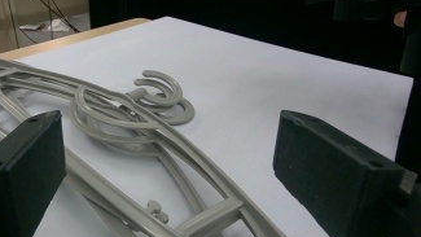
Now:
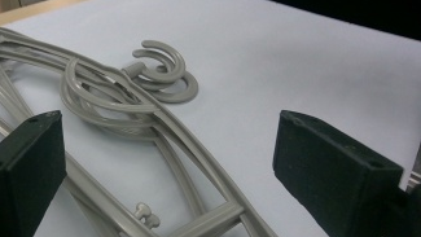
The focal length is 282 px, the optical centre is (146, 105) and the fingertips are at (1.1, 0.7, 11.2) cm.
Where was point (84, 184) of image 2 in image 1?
[96, 184]
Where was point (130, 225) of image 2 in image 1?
[143, 219]
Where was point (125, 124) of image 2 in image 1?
[129, 140]
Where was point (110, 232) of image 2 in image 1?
[124, 229]
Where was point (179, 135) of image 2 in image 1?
[181, 146]
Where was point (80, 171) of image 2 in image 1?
[90, 171]
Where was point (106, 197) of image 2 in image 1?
[120, 195]
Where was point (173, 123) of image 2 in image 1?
[175, 137]
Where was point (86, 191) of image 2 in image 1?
[98, 190]
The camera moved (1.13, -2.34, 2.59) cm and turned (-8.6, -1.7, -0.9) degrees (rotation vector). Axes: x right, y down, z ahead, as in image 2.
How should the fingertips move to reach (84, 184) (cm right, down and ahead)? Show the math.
Match in image 1: (96, 184)
Lens distortion: small
With the camera's turn undone = (96, 184) rotated by (8.6, 1.7, 0.9) degrees = (105, 139)
Disparity in y = 139 − 184 = -45 px
Pixels from centre = 139 − 105 = 34 px
Depth = (focal length × move down − pixels from centre × move ahead) ÷ disparity = (282 × (-2.34) − 34 × 2.59) ÷ (-45) = (-659.88 − 88.06) ÷ (-45) = -747.94 ÷ (-45) = 16.6 cm
Right of the camera = (x − centre x) × depth ÷ focal length = (84 − 146) × 16.6 ÷ 282 = -3.6 cm
Down from the camera = (y − centre y) × depth ÷ focal length = (184 − 105) × 16.6 ÷ 282 = 4.7 cm
From the fingertips = (right, down, depth) − fingertips = (-3.6, 4.7, 16.6) − (1.1, 0.7, 11.2) = (-4.7, 4.0, 5.4) cm
Between the fingers? no
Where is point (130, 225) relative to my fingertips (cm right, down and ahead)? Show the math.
Match in image 1: (143, 219)
Lens distortion: small
With the camera's turn undone = (143, 219) rotated by (8.6, 1.7, 0.9) degrees = (150, 172)
Disparity in y = 172 − 225 = -53 px
Pixels from centre = 172 − 105 = 67 px
Depth = (focal length × move down − pixels from centre × move ahead) ÷ disparity = (282 × (-2.34) − 67 × 2.59) ÷ (-53) = (-659.88 − 173.53) ÷ (-53) = -833.41 ÷ (-53) = 15.7 cm
Right of the camera = (x − centre x) × depth ÷ focal length = (130 − 146) × 15.7 ÷ 282 = -0.9 cm
Down from the camera = (y − centre y) × depth ÷ focal length = (225 − 105) × 15.7 ÷ 282 = 6.7 cm
From the fingertips = (right, down, depth) − fingertips = (-0.9, 6.7, 15.7) − (1.1, 0.7, 11.2) = (-2.0, 6.0, 4.5) cm
Between the fingers? no
